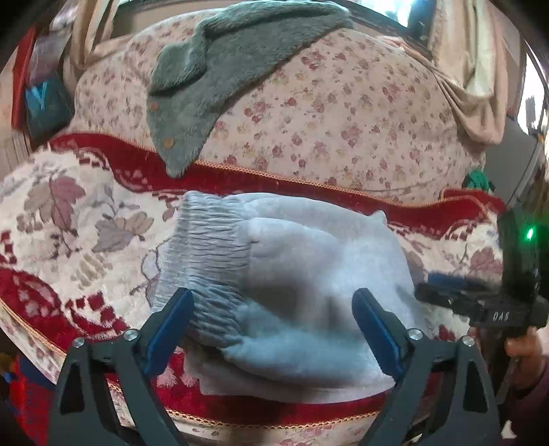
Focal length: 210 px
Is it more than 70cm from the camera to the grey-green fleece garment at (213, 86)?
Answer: no
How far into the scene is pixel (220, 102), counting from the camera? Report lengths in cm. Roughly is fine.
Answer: 43cm
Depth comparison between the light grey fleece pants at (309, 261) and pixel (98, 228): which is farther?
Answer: pixel (98, 228)
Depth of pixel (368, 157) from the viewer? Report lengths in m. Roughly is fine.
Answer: 0.52m
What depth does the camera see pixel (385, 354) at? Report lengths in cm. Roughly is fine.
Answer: 7cm
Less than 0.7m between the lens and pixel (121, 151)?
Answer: yes
